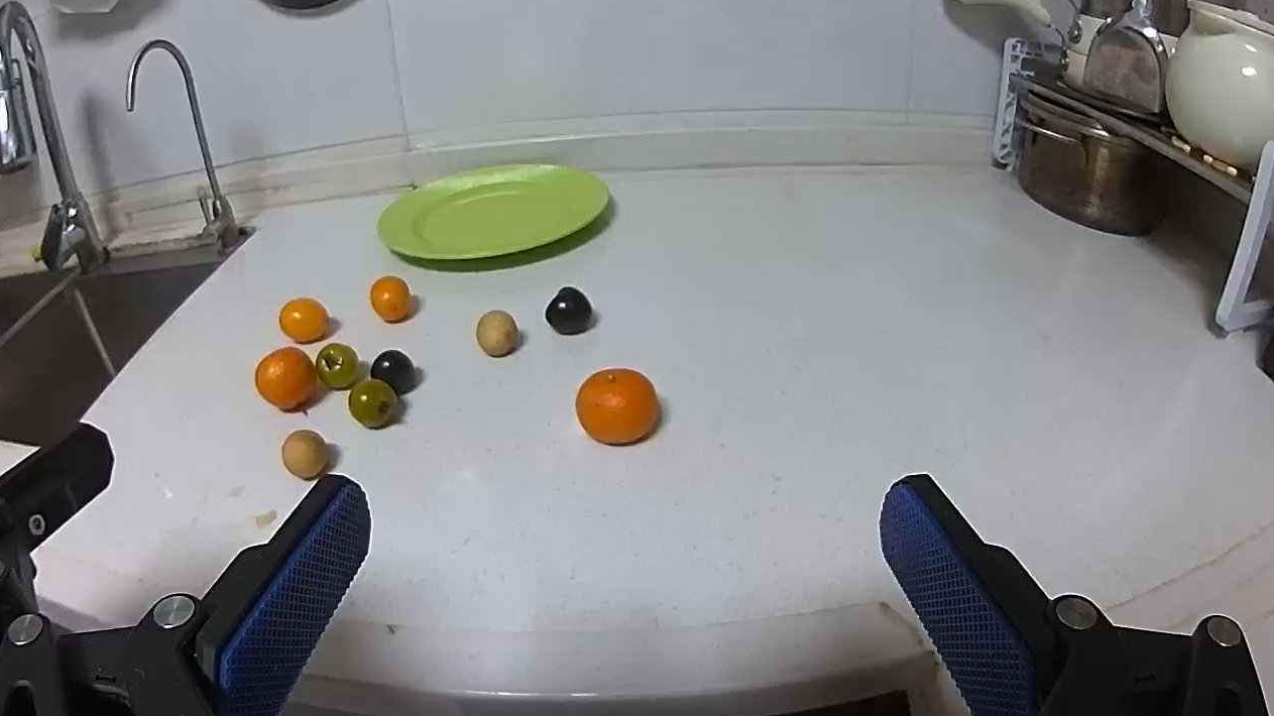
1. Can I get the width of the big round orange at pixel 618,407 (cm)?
4.2 cm
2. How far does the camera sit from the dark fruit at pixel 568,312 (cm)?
39.9 cm
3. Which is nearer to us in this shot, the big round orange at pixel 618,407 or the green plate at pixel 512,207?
the big round orange
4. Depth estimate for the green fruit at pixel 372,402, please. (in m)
0.323 m
